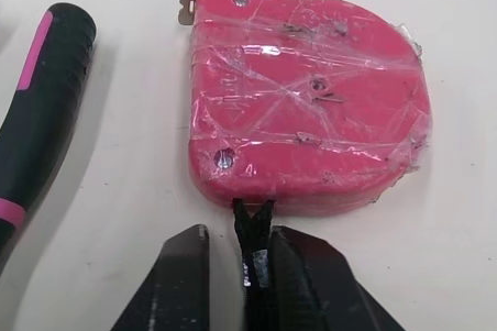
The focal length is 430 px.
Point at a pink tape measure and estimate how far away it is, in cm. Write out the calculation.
Pixel: (305, 92)
Endpoints: (190, 98), (430, 108)
Size in the image = sqrt((430 - 190)**2 + (108 - 98)**2) = 240 px
True size ~ 5.7 cm
Depth = focal length * true size / size in the image = 430 * 5.7 / 240 = 10.2 cm
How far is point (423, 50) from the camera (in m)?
0.133
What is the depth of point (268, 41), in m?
0.106
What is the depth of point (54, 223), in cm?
10.2
